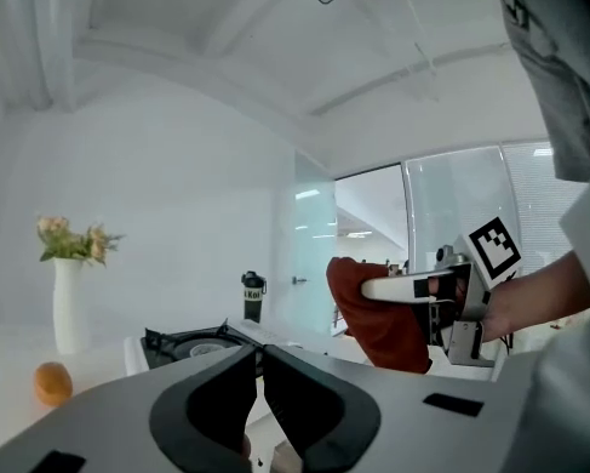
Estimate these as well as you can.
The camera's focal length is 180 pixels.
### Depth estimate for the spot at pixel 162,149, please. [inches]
37.1 in

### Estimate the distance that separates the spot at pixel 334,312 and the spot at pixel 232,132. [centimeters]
234.1 cm

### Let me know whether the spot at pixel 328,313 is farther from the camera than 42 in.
yes

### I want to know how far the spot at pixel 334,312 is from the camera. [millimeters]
2333 mm

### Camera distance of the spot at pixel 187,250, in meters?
1.022 m

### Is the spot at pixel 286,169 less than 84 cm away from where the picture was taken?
no

